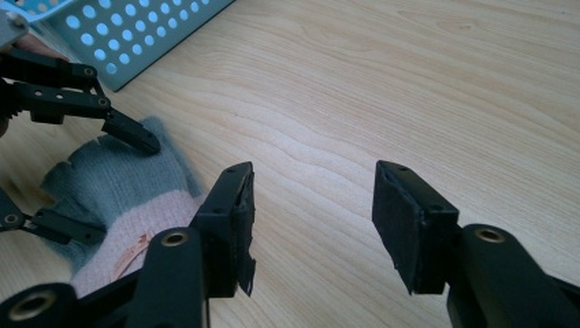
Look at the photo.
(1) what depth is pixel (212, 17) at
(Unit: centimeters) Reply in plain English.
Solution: Along the camera's viewing axis, pixel (212, 17) is 32.9 cm out.
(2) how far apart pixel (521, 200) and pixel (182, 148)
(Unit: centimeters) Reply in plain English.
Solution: The direct distance between pixel (521, 200) and pixel (182, 148) works out to 23.4 cm.
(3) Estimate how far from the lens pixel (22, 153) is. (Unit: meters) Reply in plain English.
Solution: Looking through the camera, pixel (22, 153) is about 0.264 m away.
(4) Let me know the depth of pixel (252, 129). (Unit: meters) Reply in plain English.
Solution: The camera is separated from pixel (252, 129) by 0.237 m.
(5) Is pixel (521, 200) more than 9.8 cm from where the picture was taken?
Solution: Yes
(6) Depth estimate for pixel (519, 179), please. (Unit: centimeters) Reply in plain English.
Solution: The distance from the camera to pixel (519, 179) is 18.3 cm.
